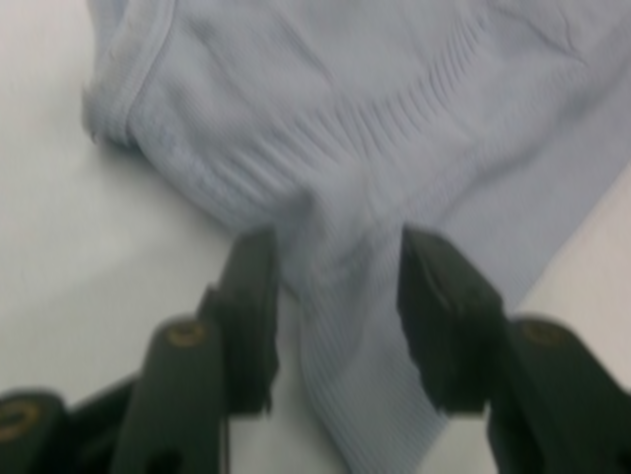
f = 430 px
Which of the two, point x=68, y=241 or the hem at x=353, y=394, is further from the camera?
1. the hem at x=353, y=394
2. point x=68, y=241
2.
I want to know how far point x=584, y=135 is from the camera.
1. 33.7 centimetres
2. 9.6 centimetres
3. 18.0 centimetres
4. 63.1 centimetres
3.
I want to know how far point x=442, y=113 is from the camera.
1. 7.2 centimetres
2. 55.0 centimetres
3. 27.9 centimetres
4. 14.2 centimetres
4.
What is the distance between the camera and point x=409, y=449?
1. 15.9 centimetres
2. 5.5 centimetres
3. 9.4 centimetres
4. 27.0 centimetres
3.
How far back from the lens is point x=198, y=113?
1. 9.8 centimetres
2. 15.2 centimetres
1.
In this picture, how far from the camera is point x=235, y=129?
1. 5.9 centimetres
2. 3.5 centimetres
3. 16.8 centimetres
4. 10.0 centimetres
4.
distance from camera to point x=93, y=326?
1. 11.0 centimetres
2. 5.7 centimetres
1.
